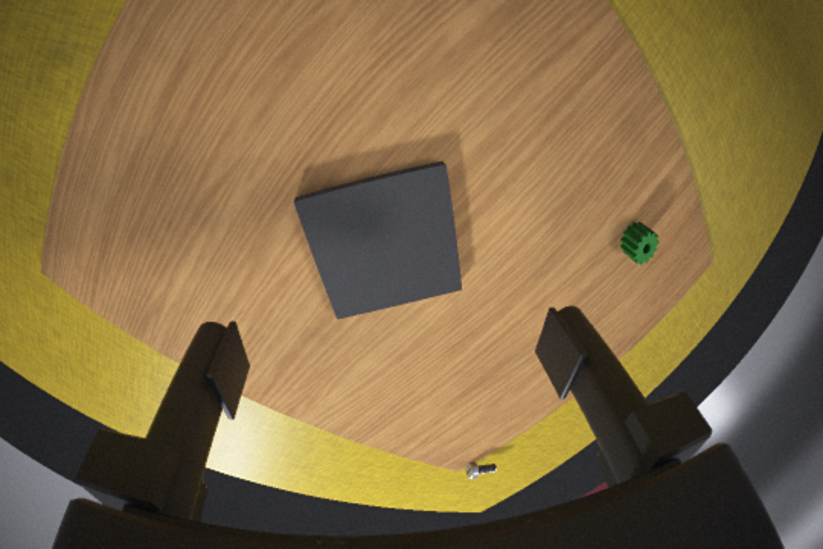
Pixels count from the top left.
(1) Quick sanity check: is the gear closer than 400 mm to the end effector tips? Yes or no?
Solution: yes
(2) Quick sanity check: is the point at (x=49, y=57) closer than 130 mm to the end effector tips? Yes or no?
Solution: no
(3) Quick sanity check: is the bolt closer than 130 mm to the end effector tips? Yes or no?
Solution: no
